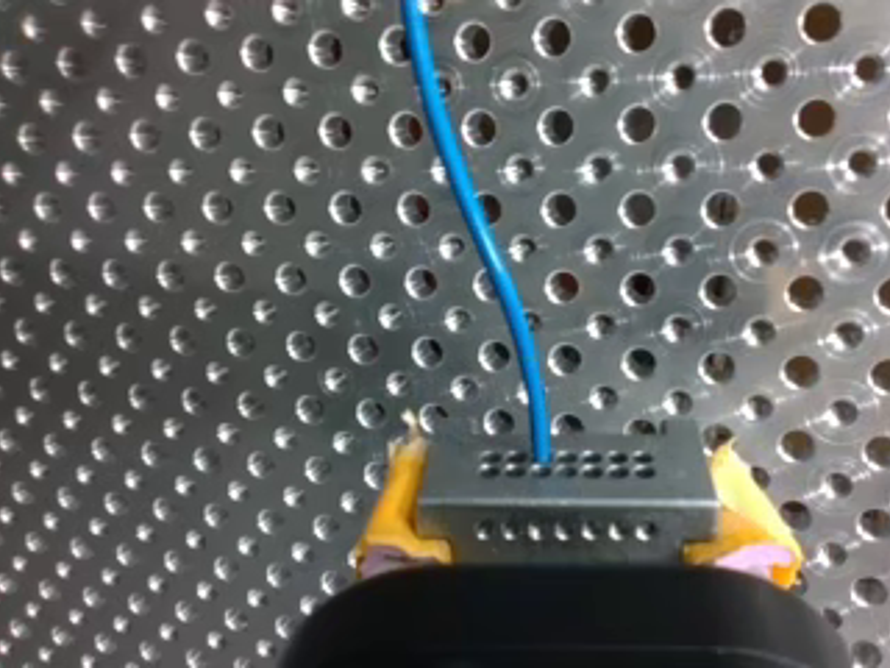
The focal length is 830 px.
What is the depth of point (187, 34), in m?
0.22
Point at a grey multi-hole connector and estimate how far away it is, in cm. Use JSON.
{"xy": [613, 505], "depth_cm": 12.1}
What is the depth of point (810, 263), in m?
0.20
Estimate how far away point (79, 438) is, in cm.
28.0
